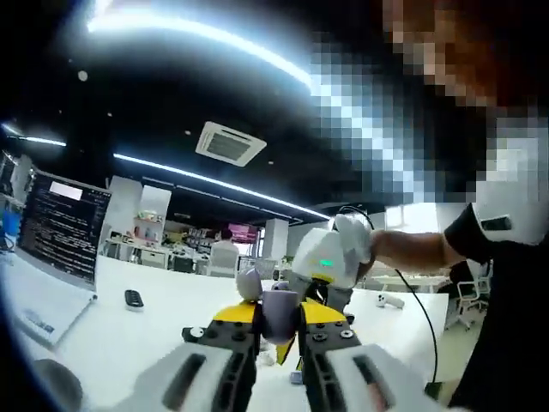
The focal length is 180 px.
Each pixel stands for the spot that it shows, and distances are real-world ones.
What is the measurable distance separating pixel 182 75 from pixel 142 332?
7.817ft

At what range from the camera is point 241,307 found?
96 mm

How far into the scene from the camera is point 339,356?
50 millimetres

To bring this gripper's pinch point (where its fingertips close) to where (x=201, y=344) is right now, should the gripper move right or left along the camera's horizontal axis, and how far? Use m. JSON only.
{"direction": "left", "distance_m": 0.031}

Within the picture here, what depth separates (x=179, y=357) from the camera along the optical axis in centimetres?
4.6

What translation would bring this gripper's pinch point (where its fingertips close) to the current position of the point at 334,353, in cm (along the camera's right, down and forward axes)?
(2.4, 0.2, -7.1)

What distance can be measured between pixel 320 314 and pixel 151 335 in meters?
0.348

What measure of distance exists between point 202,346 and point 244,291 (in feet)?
0.167

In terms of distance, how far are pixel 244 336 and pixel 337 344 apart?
1.65 inches

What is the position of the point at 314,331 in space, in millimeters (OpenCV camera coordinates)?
(17, 54, 73)

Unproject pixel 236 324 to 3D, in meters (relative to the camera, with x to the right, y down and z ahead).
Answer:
(-0.022, 0.055, 0.080)

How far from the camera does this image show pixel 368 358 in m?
0.046

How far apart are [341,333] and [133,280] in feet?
2.791

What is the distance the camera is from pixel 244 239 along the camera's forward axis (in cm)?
558.7

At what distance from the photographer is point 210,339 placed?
6.4 cm

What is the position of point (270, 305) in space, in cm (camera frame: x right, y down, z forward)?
(-0.4, 5.2, 9.9)

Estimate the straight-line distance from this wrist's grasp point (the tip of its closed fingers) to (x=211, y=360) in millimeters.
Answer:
79

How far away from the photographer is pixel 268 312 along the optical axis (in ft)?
0.319

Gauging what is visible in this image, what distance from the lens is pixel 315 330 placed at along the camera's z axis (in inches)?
2.90

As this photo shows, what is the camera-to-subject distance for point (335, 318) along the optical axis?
0.082m
